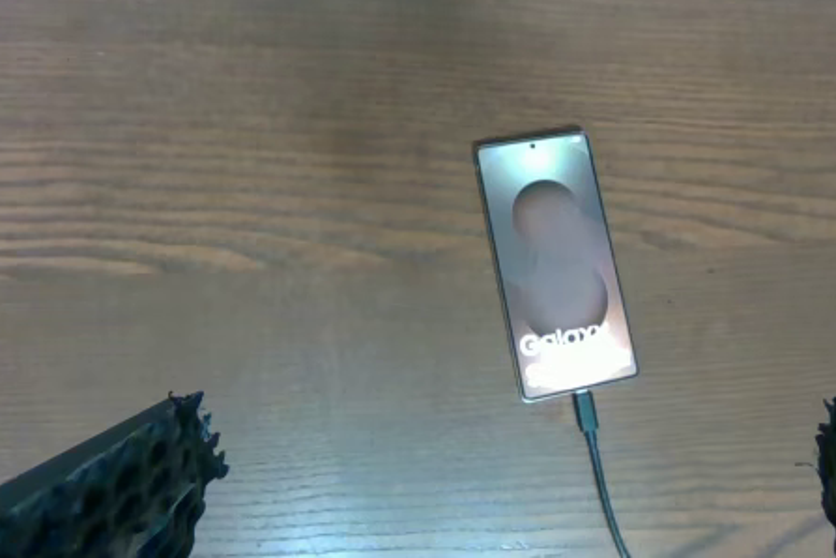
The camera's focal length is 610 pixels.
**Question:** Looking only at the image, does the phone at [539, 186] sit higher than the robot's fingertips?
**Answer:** yep

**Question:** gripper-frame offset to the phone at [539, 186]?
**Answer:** 1.0 inches to the right / 3.1 inches down / 11.4 inches forward

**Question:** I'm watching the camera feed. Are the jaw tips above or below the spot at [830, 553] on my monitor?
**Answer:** above

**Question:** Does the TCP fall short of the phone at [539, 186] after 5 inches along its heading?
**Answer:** yep

